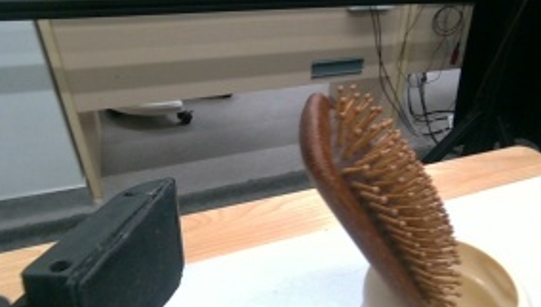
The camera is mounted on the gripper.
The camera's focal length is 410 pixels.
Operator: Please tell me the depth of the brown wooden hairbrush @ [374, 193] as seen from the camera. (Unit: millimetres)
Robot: about 168 millimetres
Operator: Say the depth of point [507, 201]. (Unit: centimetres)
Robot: about 45.7 centimetres
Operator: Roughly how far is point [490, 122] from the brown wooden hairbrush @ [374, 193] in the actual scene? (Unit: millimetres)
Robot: about 1434 millimetres
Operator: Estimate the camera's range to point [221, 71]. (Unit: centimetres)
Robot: about 142.1 centimetres
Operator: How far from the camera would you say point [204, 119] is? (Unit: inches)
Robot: about 78.3 inches
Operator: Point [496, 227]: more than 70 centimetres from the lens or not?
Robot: no
